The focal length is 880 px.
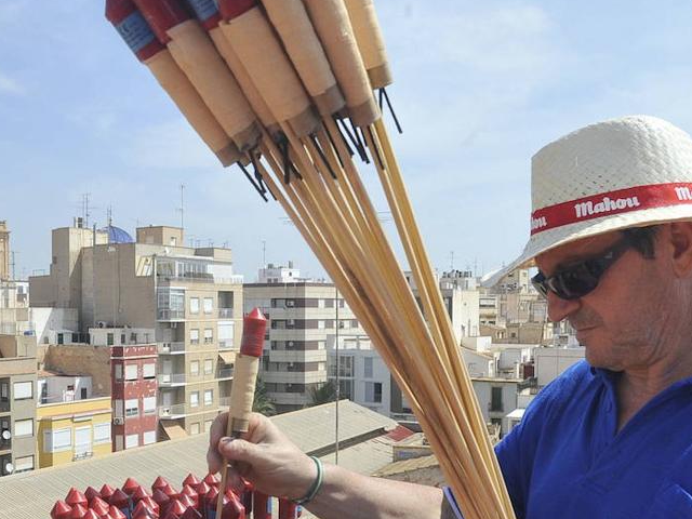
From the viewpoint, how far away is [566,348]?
83.6 ft

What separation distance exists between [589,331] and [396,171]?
46 centimetres

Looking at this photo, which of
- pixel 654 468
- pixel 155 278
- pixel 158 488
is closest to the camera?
pixel 654 468

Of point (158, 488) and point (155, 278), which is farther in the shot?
point (155, 278)

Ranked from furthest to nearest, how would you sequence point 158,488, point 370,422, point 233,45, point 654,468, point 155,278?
point 155,278
point 370,422
point 158,488
point 654,468
point 233,45

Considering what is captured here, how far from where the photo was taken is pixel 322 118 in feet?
4.03

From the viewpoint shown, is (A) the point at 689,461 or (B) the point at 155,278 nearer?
(A) the point at 689,461

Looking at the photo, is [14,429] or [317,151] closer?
[317,151]

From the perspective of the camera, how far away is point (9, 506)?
17.8 m

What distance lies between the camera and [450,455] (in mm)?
1316

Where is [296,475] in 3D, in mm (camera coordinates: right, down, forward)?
(-98, 428, 1724)

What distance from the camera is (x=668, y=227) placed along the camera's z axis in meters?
1.44

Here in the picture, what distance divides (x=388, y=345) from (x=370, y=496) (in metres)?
0.61

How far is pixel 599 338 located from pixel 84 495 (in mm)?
1005

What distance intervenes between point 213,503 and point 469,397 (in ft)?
2.02

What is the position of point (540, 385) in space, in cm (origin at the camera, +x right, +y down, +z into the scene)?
(528, 345, 2409)

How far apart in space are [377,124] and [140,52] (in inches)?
13.9

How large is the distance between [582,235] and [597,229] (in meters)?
0.03

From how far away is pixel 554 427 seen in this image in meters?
1.77

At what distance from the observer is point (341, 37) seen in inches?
45.9

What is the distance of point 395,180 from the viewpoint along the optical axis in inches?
50.0

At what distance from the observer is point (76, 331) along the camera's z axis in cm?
3834

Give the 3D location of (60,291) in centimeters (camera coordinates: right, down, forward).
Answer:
(-1337, 149, 4044)
